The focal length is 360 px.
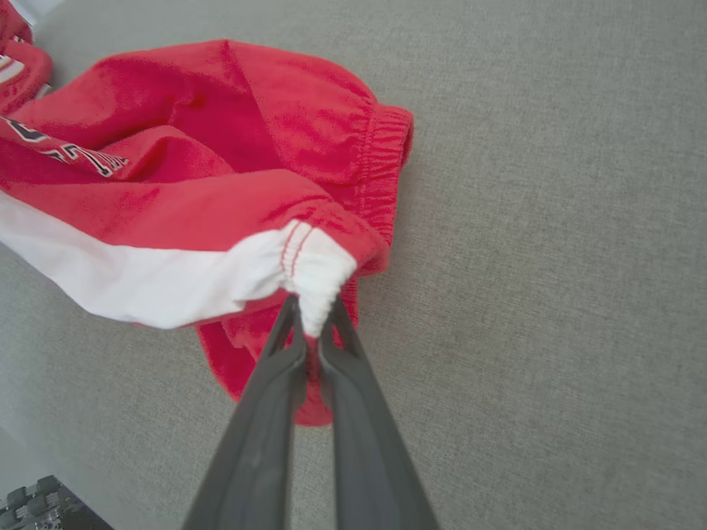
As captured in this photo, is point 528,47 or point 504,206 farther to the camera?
point 528,47

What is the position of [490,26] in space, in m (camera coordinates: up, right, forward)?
(0.155, 0.089, 0.236)

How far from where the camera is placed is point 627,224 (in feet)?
0.567

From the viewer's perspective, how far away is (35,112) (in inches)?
8.47

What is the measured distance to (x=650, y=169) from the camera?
17.9 centimetres

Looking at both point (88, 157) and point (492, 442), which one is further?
point (88, 157)

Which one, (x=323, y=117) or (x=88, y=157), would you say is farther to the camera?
(x=88, y=157)

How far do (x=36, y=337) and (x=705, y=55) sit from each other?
45.7 centimetres

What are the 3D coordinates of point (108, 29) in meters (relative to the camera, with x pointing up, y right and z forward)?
(0.250, -0.258, 0.350)

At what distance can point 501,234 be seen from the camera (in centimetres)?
18.2

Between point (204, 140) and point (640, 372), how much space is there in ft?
0.815

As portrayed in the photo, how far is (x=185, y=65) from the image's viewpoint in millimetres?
205

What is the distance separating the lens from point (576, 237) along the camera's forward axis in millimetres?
175

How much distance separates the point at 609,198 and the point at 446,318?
9.6 centimetres

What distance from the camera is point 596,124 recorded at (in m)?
0.193

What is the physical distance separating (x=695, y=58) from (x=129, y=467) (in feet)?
1.307

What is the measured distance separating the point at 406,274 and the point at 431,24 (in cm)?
18.2

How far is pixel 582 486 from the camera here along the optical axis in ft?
0.487

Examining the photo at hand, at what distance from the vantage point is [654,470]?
144 millimetres

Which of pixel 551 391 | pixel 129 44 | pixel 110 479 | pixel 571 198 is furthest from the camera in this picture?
pixel 129 44

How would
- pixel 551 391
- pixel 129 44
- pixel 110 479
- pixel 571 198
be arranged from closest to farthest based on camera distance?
pixel 551 391 → pixel 571 198 → pixel 110 479 → pixel 129 44

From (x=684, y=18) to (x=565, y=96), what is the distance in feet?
0.317

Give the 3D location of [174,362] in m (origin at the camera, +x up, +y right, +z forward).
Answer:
(-0.057, -0.104, 0.202)
